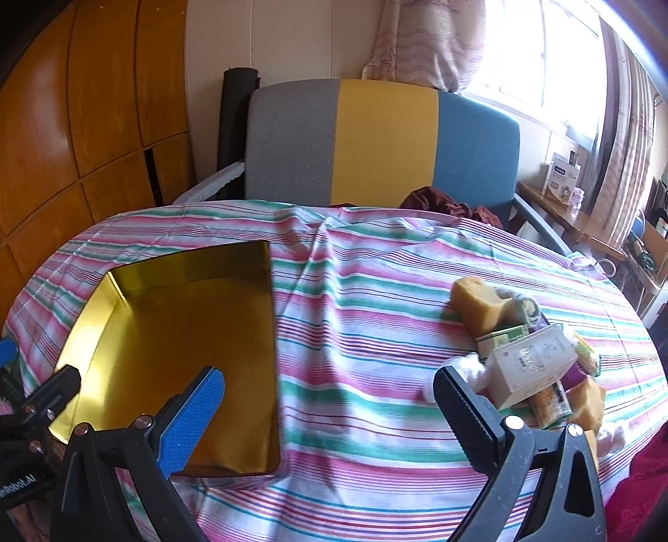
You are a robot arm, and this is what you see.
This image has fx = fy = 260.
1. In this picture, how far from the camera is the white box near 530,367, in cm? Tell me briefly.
The distance between the lens and the white box near 530,367 is 18.4 centimeters.
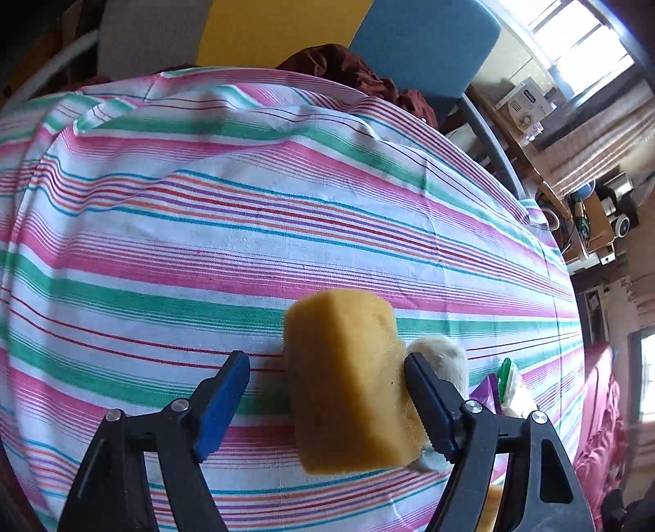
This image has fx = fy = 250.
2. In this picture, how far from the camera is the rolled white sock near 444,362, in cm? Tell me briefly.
The distance between the lens and the rolled white sock near 444,362 is 11.2 centimeters.
